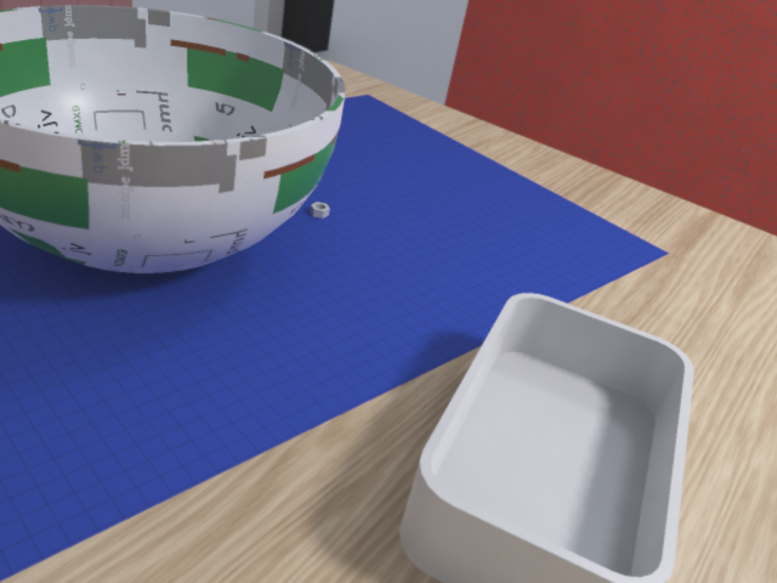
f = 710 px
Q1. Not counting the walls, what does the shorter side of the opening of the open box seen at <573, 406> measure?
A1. 71mm

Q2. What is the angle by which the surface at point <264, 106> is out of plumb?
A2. 20°

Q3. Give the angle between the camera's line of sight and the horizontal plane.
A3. 33°

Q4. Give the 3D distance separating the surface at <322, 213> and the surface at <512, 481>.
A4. 203mm

